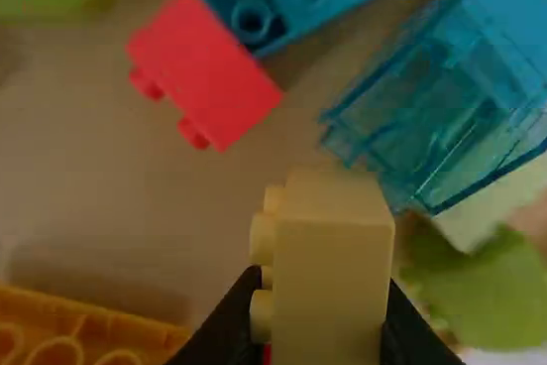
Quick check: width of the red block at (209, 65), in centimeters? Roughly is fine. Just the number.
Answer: 2
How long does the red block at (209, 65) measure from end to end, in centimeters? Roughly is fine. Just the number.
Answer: 3
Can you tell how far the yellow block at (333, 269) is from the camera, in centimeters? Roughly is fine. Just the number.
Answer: 6
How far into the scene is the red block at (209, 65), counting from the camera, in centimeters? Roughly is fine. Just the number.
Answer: 8
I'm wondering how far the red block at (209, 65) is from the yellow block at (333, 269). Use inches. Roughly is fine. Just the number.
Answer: 2
